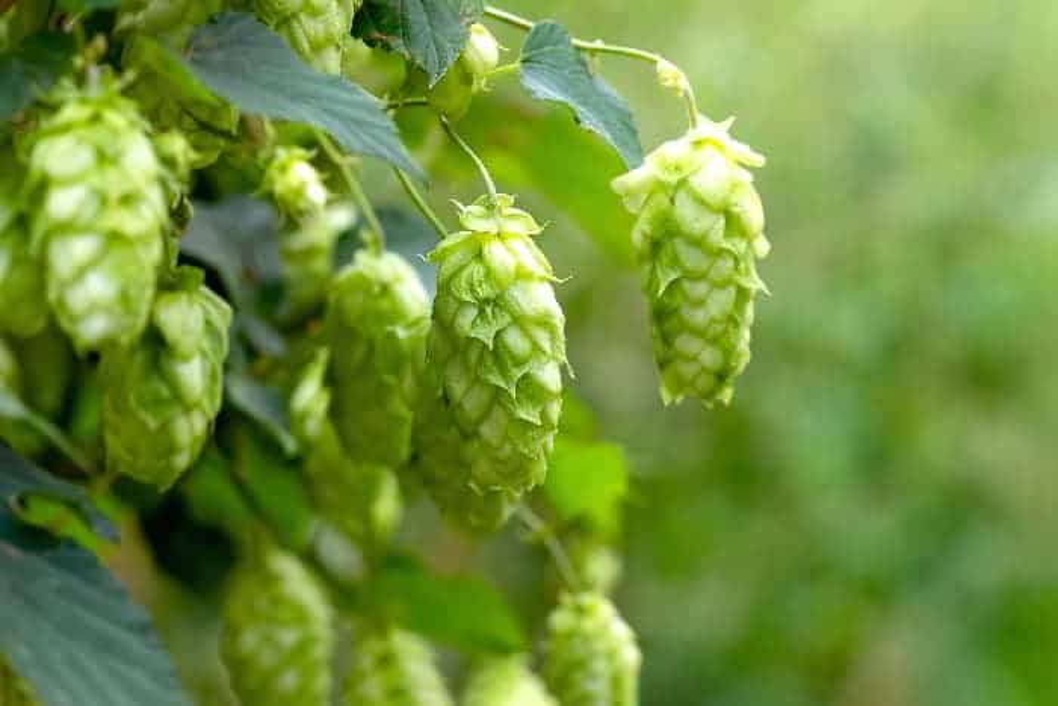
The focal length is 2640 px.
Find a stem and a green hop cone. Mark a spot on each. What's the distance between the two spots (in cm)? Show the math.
Stem: at (354, 192), depth ≈ 44.9 cm
Green hop cone: at (491, 365), depth ≈ 37.2 cm
Difference in the image plane ≈ 3.8 cm
Depth difference = 44.9 − 37.2 = 7.7 cm
Total distance = √(difference in the image plane² + depth difference²) = √(3.8² + 7.7²) = 8.6 cm
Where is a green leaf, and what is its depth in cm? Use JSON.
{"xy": [290, 88], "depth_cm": 35.1}
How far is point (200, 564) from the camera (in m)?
0.593
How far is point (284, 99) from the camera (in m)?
0.349
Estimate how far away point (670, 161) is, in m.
0.390
